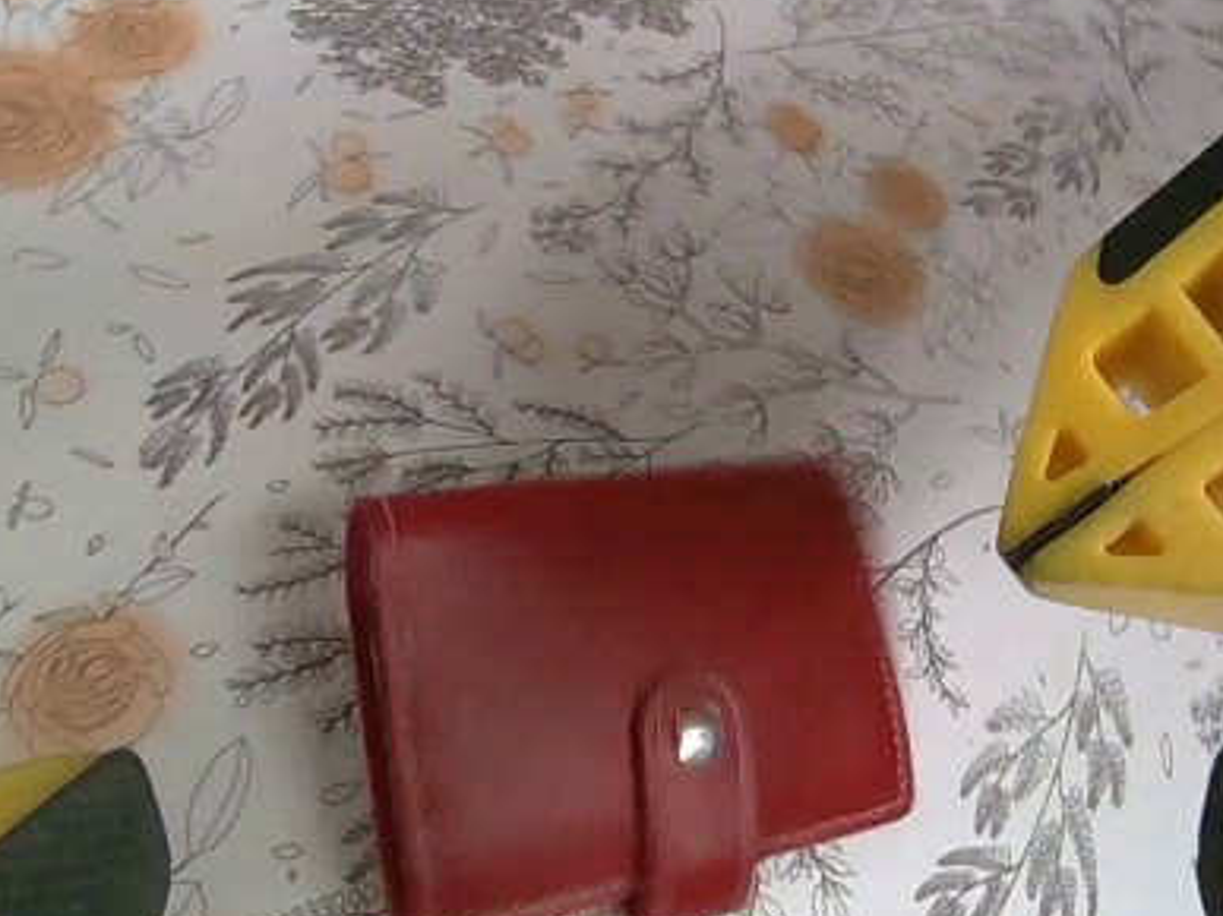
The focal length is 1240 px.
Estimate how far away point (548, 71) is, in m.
0.36
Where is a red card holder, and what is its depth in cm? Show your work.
Position in the image: (627, 687)
Edge pixels: (364, 729), (892, 673)
Size in pixels = sqrt((892 - 364)^2 + (729 - 673)^2) = 531 px
True size ≈ 9.8 cm
Depth = focal length * true size / size in pixels = 1240 * 9.8 / 531 = 22.9 cm
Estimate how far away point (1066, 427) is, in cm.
14.9
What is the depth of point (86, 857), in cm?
8.3
